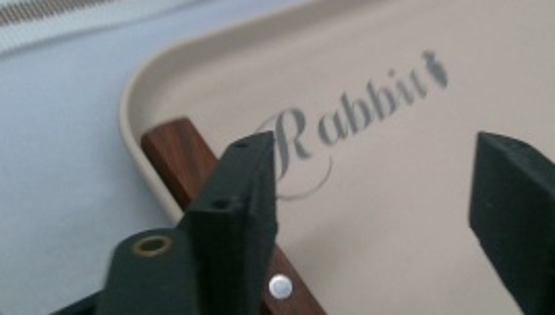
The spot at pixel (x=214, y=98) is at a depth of sixteen centimetres.
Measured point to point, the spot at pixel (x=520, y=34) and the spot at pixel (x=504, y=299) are fourteen centimetres apart.
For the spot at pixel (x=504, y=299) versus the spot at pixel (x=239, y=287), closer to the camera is the spot at pixel (x=239, y=287).
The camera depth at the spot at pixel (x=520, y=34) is twenty-one centimetres.
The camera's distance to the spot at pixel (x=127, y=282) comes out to six centimetres.
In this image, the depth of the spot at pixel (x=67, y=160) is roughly fifteen centimetres.
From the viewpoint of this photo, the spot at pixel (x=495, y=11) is twenty-two centimetres away.
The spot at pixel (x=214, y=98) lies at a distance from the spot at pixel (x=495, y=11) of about fifteen centimetres.
